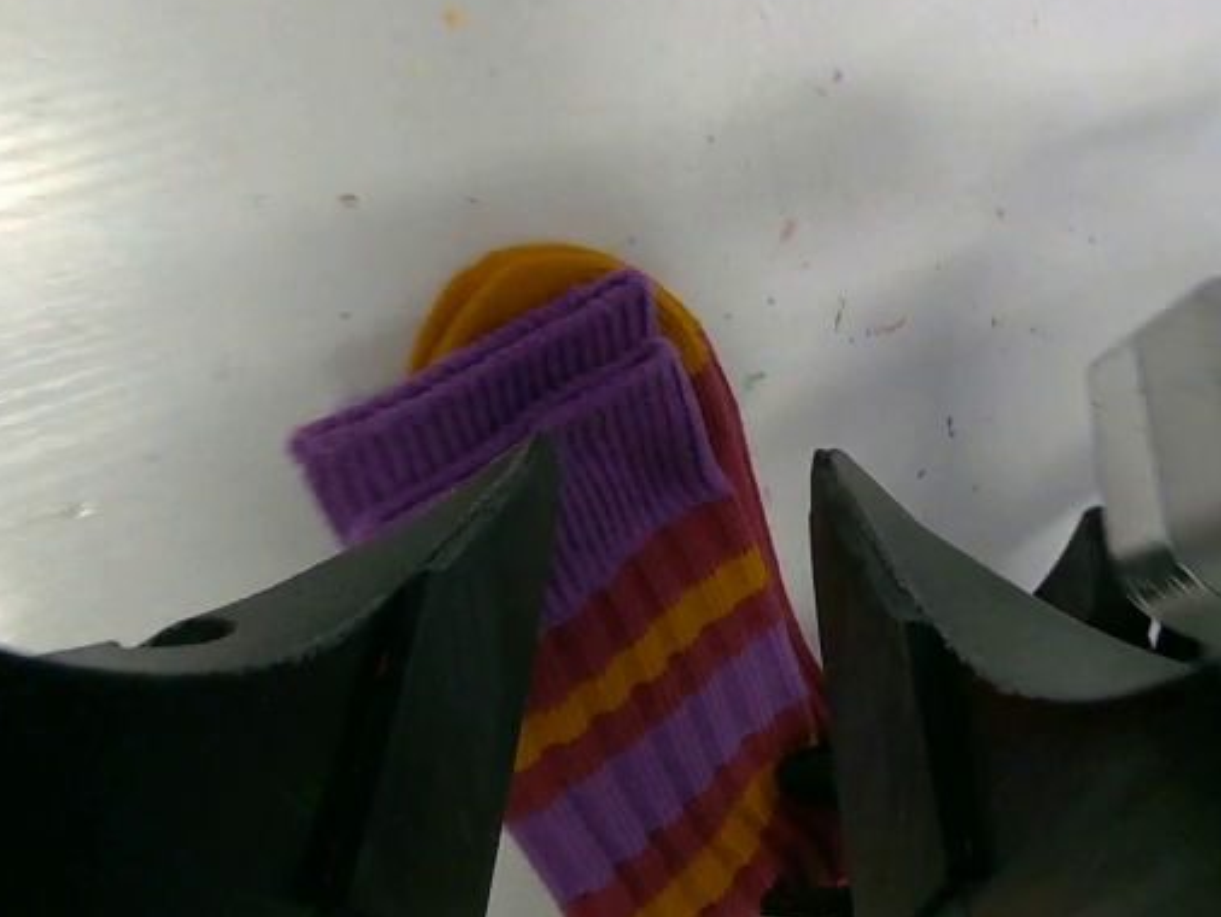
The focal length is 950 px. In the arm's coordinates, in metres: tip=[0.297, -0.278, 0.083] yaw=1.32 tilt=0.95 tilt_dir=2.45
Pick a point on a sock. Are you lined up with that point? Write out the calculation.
Sock: pixel (650, 819)
Going straight down, the gripper lands at: (578, 432)
Error right in the image ≈ 0.019 m
Error up in the image ≈ -0.088 m
Image right, in the arm's axes = (cos(yaw), sin(yaw)) = (cos(1.32), sin(1.32)) = (0.248, 0.969)
Image up, in the arm's axes = (-sin(yaw), cos(yaw)) = (-0.969, 0.248)
Move = error right * image right + error up * image up = 0.019 * (0.248, 0.969) + (-0.088) * (-0.969, 0.248) = (0.090, -0.003) m
New position = tip + move = (0.297, -0.278) + (0.090, -0.003) = (0.387, -0.281) m
Distance to move = sqrt(0.090^2 + (-0.003)^2) = 0.090 m
Lined up (within 0.02 m)? 0.090 >= 0.02, so no
